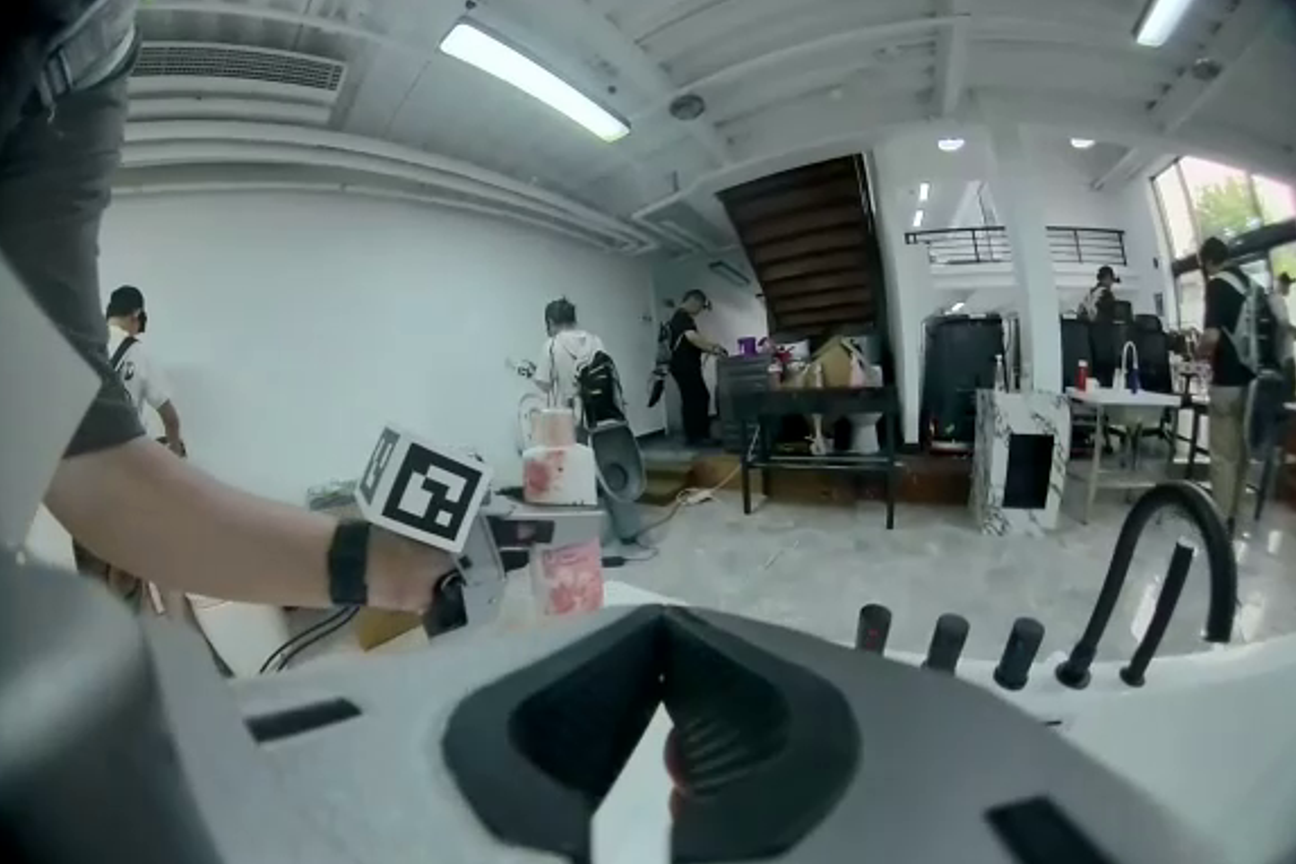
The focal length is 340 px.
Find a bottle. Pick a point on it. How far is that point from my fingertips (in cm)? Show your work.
Where the fingertips would meet: pixel (656, 600), depth ≈ 10.7 cm
Bottle: pixel (559, 471), depth ≈ 28.5 cm
Ahead = object depth - fingertip depth = 28.5 - 10.7 = 17.8 cm
Right of the fingertips ≈ -9.4 cm
Down from the fingertips ≈ -2.6 cm
Total distance = √(ahead² + right² + down²) = √(17.8² + (-9.4)² + (-2.6)²) = 20.3 cm
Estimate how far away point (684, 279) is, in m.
4.45
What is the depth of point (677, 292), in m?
4.36
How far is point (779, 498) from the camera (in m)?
2.59
